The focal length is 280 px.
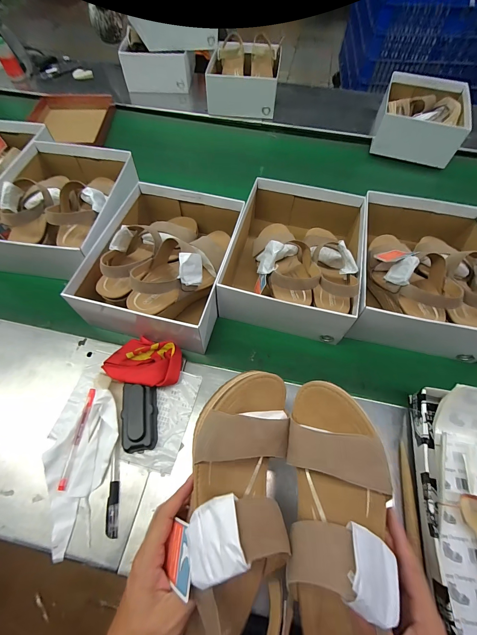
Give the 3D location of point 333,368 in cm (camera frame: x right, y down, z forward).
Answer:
(17.0, 9.1, 50.2)

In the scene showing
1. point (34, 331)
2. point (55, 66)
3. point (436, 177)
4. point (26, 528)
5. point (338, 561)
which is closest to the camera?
point (338, 561)

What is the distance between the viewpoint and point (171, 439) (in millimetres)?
434

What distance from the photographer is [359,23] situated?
185.5cm

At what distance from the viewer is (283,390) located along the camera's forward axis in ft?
1.045

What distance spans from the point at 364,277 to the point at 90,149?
67.5 cm

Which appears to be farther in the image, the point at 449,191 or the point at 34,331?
the point at 449,191

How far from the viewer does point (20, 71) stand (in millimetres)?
1015

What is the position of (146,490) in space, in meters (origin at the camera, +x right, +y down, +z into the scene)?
(-0.133, 0.249, 0.402)

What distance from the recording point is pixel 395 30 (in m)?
1.646

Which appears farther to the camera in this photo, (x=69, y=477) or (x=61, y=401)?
(x=61, y=401)

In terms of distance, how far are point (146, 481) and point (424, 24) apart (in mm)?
2599

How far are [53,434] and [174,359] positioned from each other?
21.4 cm

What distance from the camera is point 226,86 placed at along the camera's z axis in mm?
849

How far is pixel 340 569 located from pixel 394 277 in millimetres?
431

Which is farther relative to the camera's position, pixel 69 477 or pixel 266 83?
pixel 266 83

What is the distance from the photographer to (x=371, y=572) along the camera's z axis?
205 millimetres

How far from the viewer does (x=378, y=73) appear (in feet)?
5.988

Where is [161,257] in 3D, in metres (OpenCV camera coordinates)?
(-0.137, -0.107, 0.499)

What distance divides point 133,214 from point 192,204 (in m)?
0.126

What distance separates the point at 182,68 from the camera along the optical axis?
93.2 centimetres

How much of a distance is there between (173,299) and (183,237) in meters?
0.163

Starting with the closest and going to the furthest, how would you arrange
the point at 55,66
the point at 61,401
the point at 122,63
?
1. the point at 61,401
2. the point at 122,63
3. the point at 55,66
